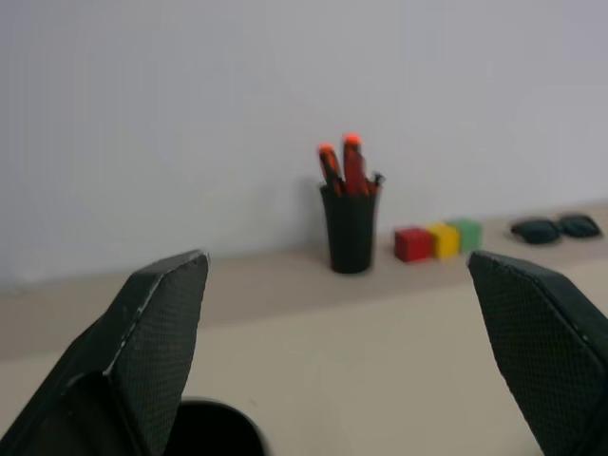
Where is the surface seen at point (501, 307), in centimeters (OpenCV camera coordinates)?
(4.5, 1.8, 8.6)

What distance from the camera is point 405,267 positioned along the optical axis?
534 mm

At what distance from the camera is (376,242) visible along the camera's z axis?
620mm

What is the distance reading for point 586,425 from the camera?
0.201 feet

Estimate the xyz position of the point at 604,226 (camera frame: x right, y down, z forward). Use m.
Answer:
(0.503, -0.008, 0.618)

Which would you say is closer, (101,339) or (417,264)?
(101,339)

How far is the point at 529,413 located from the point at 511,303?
0.072ft

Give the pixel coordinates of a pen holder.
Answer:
(348, 228)

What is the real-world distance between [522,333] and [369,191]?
16.78 inches

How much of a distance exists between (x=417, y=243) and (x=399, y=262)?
39mm

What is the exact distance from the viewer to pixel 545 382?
7.0 centimetres

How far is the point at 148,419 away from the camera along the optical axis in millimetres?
66

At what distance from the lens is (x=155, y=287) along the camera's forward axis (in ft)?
0.229

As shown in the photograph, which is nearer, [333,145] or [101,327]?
[101,327]

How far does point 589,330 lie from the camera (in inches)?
2.42

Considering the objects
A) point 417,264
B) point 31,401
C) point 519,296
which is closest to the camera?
point 31,401

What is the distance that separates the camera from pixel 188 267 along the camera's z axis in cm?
8.6

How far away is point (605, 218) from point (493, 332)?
743 mm
